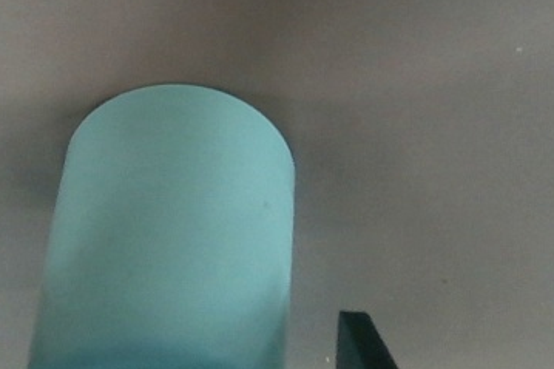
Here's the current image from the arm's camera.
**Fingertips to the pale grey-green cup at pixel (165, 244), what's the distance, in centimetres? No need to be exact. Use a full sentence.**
The gap between the jaw tips and the pale grey-green cup at pixel (165, 244) is about 4 centimetres.

